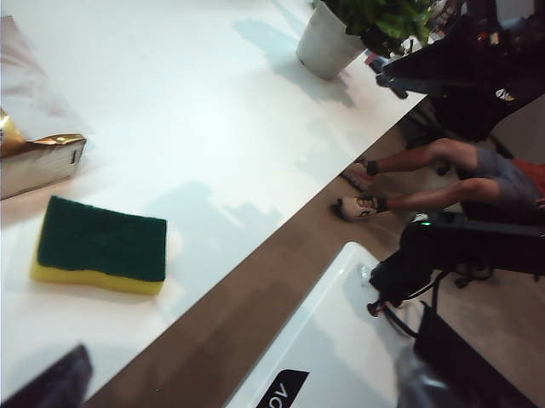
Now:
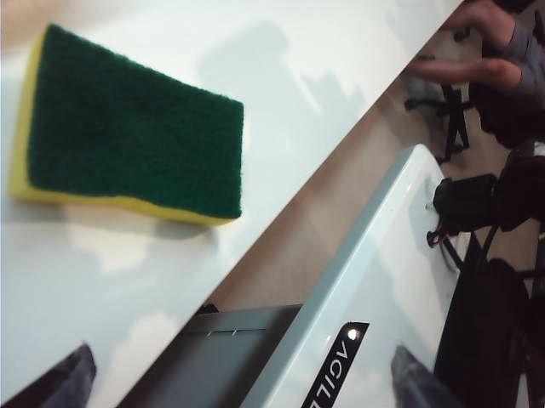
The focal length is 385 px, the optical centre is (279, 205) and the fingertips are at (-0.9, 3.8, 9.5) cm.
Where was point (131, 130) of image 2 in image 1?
[94, 239]
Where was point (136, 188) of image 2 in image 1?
[96, 265]
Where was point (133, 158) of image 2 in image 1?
[95, 252]
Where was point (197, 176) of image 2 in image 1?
[135, 260]
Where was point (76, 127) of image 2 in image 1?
[63, 238]
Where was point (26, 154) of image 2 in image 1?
[37, 249]
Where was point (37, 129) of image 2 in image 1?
[43, 240]
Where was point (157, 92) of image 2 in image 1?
[111, 219]
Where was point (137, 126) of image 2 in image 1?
[98, 236]
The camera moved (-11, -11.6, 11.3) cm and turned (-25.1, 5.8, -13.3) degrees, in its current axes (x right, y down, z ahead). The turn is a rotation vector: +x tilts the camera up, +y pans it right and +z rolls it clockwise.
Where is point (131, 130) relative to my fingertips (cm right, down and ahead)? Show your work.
Match in image 1: (94, 239)
Lens distortion: small
With the camera's turn undone = (94, 239) rotated by (25.1, -5.8, 13.3) degrees = (42, 5)
Disparity in y = 5 - 130 = -125 px
Pixels from centre = 5 - 205 = -200 px
Depth = (focal length * move down - pixels from centre * move ahead) / disparity = (385 * (-11.6) - (-200) * 11.3) / (-125) = (-4466 - (-2260)) / (-125) = -2206 / (-125) = 17.6 cm
Right of the camera = (x - centre x) * depth / focal length = (131 - 279) * 17.6 / 385 = -6.8 cm
Down from the camera = (y - centre y) * depth / focal length = (130 - 205) * 17.6 / 385 = -3.4 cm
From the fingertips = (right, down, depth) - fingertips = (-6.8, -3.4, 17.6) - (-0.9, 3.8, 9.5) = (-5.9, -7.2, 8.1) cm
Between the fingers? no
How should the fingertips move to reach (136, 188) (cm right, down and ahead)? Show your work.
Match in image 1: (96, 265)
Lens distortion: small
With the camera's turn undone = (96, 265) rotated by (25.1, -5.8, 13.3) degrees = (44, 37)
Disparity in y = 37 - 188 = -151 px
Pixels from centre = 37 - 205 = -168 px
Depth = (focal length * move down - pixels from centre * move ahead) / disparity = (385 * (-11.6) - (-168) * 11.3) / (-151) = (-4466 - (-1898.4)) / (-151) = -2567.6 / (-151) = 17.0 cm
Right of the camera = (x - centre x) * depth / focal length = (136 - 279) * 17.0 / 385 = -6.3 cm
Down from the camera = (y - centre y) * depth / focal length = (188 - 205) * 17.0 / 385 = -0.8 cm
From the fingertips = (right, down, depth) - fingertips = (-6.3, -0.8, 17.0) - (-0.9, 3.8, 9.5) = (-5.4, -4.6, 7.5) cm
Between the fingers? no
